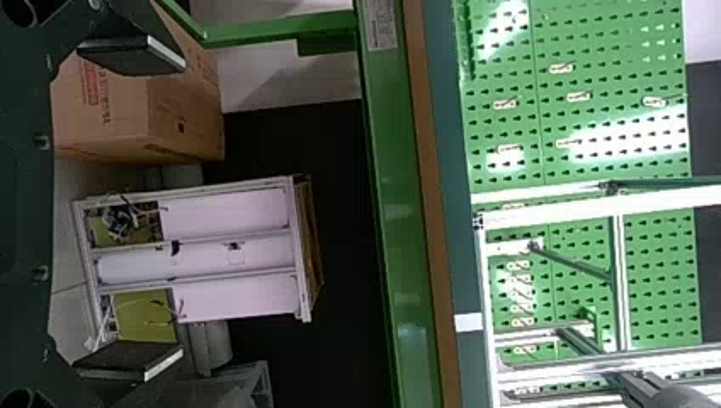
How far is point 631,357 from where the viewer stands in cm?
43.0

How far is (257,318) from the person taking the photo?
1315 mm

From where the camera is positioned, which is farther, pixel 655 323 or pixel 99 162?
pixel 655 323

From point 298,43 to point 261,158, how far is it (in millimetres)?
414

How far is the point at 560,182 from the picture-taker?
1.246 m

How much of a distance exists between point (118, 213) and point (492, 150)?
114.2cm

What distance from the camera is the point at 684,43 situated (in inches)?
50.29

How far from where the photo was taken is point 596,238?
1253 millimetres

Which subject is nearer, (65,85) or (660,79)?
(65,85)

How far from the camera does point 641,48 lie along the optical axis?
122.3 cm

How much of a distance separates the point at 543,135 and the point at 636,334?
30.27 inches

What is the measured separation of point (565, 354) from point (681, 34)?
1.151 metres

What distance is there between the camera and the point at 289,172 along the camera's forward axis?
1.297 meters

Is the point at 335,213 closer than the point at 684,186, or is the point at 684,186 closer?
the point at 684,186

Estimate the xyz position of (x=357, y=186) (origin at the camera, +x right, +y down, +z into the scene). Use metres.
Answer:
(-0.006, -0.071, 1.286)

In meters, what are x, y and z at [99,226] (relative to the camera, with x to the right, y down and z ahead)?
(-0.667, 0.052, 0.933)

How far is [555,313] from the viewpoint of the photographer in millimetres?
1268
